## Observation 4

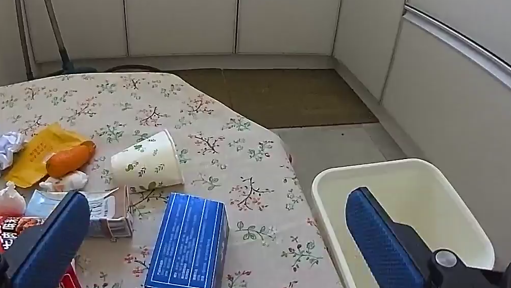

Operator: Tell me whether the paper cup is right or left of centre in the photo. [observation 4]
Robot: Left.
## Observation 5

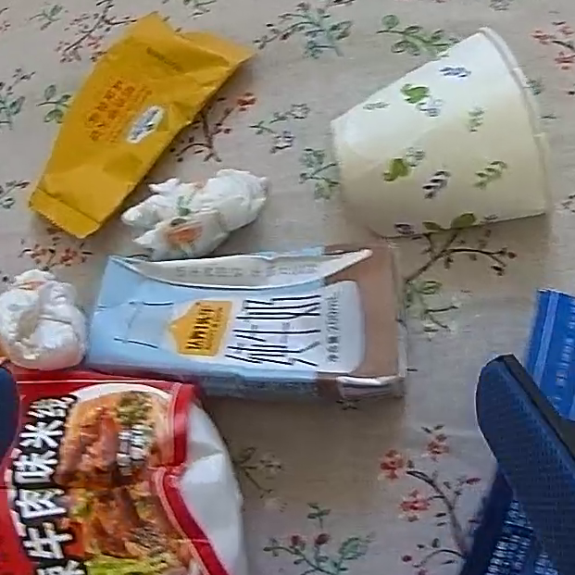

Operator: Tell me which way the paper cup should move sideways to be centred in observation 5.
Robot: Left.
